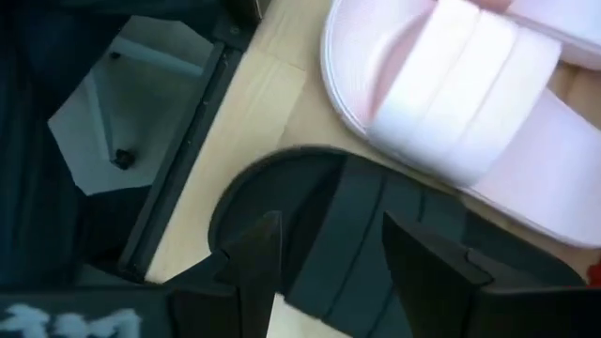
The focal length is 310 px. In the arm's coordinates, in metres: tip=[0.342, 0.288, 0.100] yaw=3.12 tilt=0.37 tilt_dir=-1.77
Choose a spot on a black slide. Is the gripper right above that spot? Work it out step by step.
Black slide: pixel (332, 191)
Going straight down, the gripper lands at: (313, 204)
Gap right in the image ≈ 0.011 m
Gap up in the image ≈ 0.008 m
Image right, in the arm's axes = (cos(yaw), sin(yaw)) = (cos(3.12), sin(3.12)) = (-1.000, 0.022)
Image up, in the arm's axes = (-sin(yaw), cos(yaw)) = (-0.022, -1.000)
Move = gap right × image right + gap up × image up = 0.011 × (-1.000, 0.022) + 0.008 × (-0.022, -1.000) = (-0.011, -0.008) m
New position = tip + move = (0.342, 0.288) + (-0.011, -0.008) = (0.331, 0.280) m
Length of the move = √((-0.011)² + (-0.008)²) = 0.014 m
Lined up (within 0.02 m)? 0.014 < 0.02, so yes
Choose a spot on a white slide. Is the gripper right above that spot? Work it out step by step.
White slide: pixel (439, 66)
Going straight down, the gripper lands at: (313, 204)
Gap right in the image ≈ 0.066 m
Gap up in the image ≈ 0.075 m
Image right, in the arm's axes = (cos(yaw), sin(yaw)) = (cos(3.12), sin(3.12)) = (-1.000, 0.022)
Image up, in the arm's axes = (-sin(yaw), cos(yaw)) = (-0.022, -1.000)
Move = gap right × image right + gap up × image up = 0.066 × (-1.000, 0.022) + 0.075 × (-0.022, -1.000) = (-0.068, -0.074) m
New position = tip + move = (0.342, 0.288) + (-0.068, -0.074) = (0.274, 0.214) m
Length of the move = √((-0.068)² + (-0.074)²) = 0.100 m
Lined up (within 0.02 m)? 0.100 ≥ 0.02, so no
